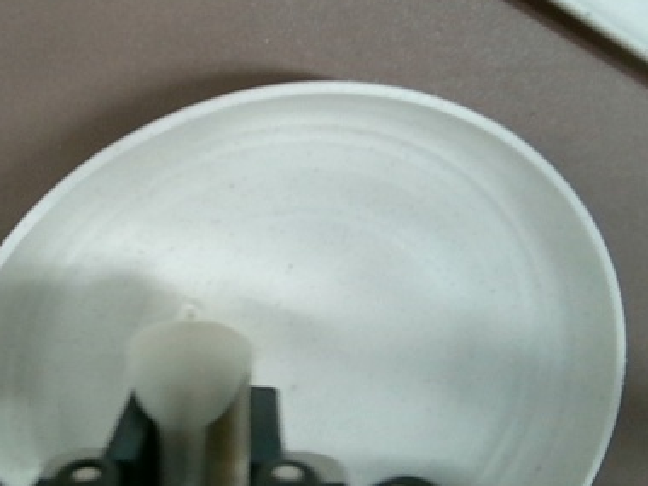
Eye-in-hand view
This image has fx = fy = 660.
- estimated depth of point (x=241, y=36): 169 millimetres
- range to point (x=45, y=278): 163 millimetres
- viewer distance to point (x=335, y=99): 162 millimetres
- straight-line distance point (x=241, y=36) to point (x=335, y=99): 31 millimetres
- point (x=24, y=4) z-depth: 151 millimetres
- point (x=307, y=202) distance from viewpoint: 182 millimetres
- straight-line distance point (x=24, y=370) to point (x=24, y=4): 96 millimetres
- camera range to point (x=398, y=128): 172 millimetres
